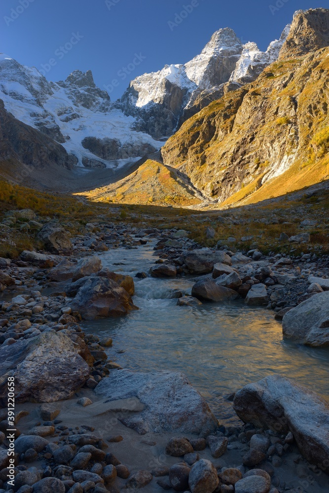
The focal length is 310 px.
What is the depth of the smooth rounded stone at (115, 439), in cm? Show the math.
Opposite edges: (107, 438), (123, 438)
True size ≈ 22.8 cm
Size in the image = 123 - 107 = 16 px
Distance from the camera = focal length · true size / size in the image = 310 · 22.8 / 16 = 441.8 cm
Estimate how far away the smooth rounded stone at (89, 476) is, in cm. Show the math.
Opposite edges: (72, 476), (102, 478)
True size ≈ 34.6 cm
Size in the image = √((102 - 72)² + (478 - 476)²) = 30 px
Distance from the camera = focal length · true size / size in the image = 310 · 34.6 / 30 = 357.5 cm
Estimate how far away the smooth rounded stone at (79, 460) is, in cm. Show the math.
Opposite edges: (70, 465), (90, 453)
True size ≈ 28.8 cm
Size in the image = √((90 - 70)² + (465 - 453)²) = 23 px
Distance from the camera = focal length · true size / size in the image = 310 · 28.8 / 23 = 388.2 cm
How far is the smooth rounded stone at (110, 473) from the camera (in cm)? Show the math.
Opposite edges: (109, 464), (109, 482)
True size ≈ 21.8 cm
Size in the image = 482 - 464 = 18 px
Distance from the camera = focal length · true size / size in the image = 310 · 21.8 / 18 = 375.4 cm
